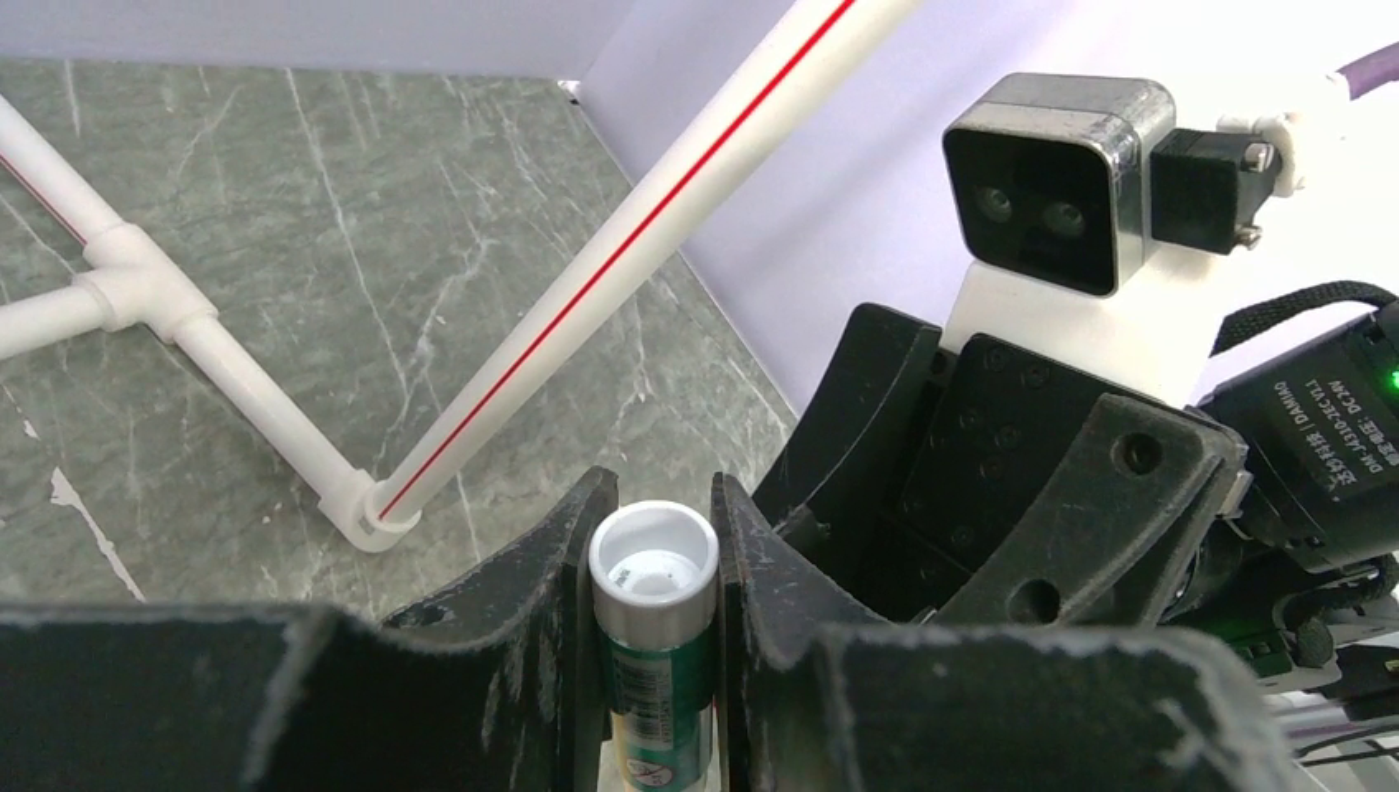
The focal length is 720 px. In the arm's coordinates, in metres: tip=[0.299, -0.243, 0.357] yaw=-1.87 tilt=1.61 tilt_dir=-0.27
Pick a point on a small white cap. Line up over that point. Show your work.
Small white cap: at (654, 551)
Where the gripper would land: (263, 791)
Offset right in the picture ≈ -0.017 m (as if seen from straight overhead; perspective puts the point's pixel right of the landing spot)
Offset up in the picture ≈ -0.033 m (as if seen from straight overhead; perspective puts the point's pixel above the landing spot)
Picture right, in the arm's axes = (cos(yaw), sin(yaw)) = (cos(-1.87), sin(-1.87)) = (-0.295, -0.956)
Picture up, in the arm's axes = (-sin(yaw), cos(yaw)) = (0.956, -0.295)
Move = offset right × picture right + offset up × picture up = -0.017 × (-0.295, -0.956) + (-0.033) × (0.956, -0.295) = (-0.027, 0.026) m
Target = tip + move = (0.299, -0.243) + (-0.027, 0.026) = (0.272, -0.217) m
Length of the move = √((-0.027)² + 0.026²) = 0.037 m
Lined up before the move (within 0.02 m)? 0.037 ≥ 0.02, so no
